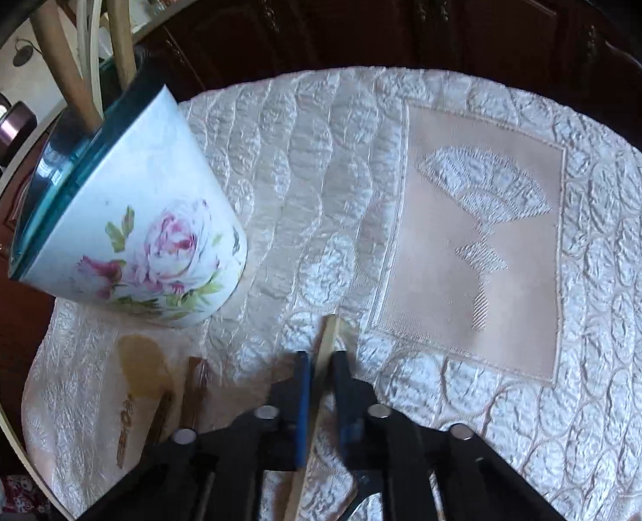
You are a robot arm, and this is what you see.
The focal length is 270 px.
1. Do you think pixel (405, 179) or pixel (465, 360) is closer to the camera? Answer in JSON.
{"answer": "pixel (465, 360)"}
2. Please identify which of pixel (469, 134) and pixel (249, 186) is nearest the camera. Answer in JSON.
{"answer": "pixel (469, 134)"}
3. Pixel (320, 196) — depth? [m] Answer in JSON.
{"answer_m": 0.155}
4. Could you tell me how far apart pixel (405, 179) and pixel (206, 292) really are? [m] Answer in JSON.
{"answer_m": 0.124}
